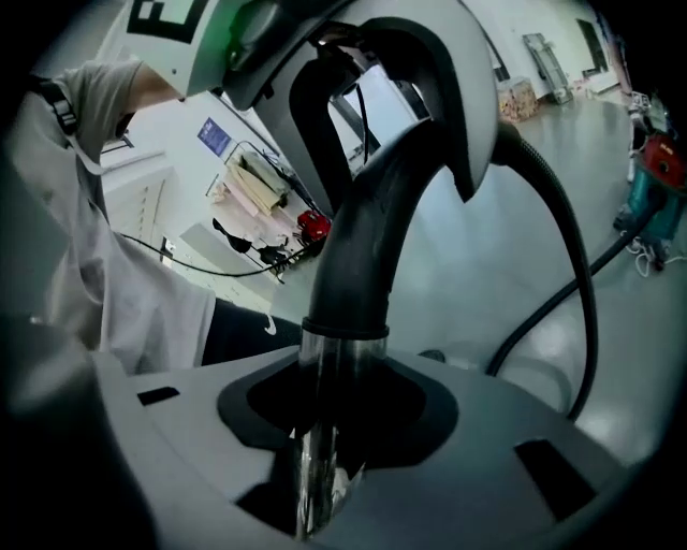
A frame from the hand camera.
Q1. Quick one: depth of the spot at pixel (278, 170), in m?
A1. 1.470m

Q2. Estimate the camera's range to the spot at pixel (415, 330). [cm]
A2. 69.6cm

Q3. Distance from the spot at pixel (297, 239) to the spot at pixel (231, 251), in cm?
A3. 127.9cm

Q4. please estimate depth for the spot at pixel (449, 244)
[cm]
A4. 85.7cm

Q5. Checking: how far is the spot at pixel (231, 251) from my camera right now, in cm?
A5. 227.9cm

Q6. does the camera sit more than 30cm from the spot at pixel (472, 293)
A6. yes

